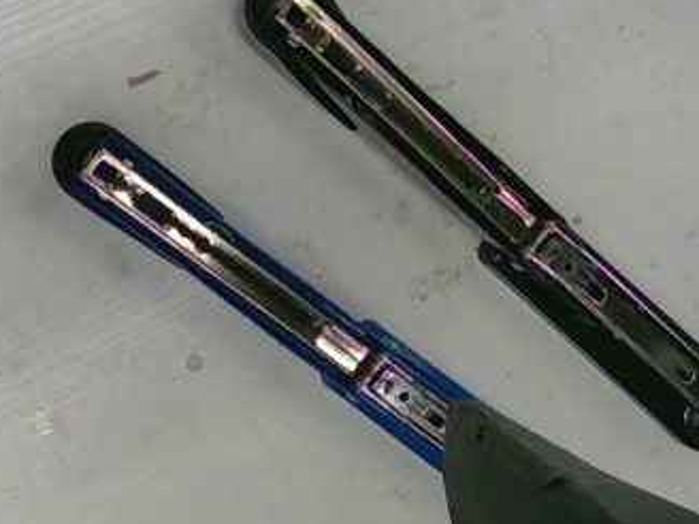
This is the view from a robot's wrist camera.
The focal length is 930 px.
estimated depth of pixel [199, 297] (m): 0.352
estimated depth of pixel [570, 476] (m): 0.110
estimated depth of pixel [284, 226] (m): 0.358
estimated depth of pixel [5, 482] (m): 0.342
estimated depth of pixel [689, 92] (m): 0.401
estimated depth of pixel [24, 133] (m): 0.320
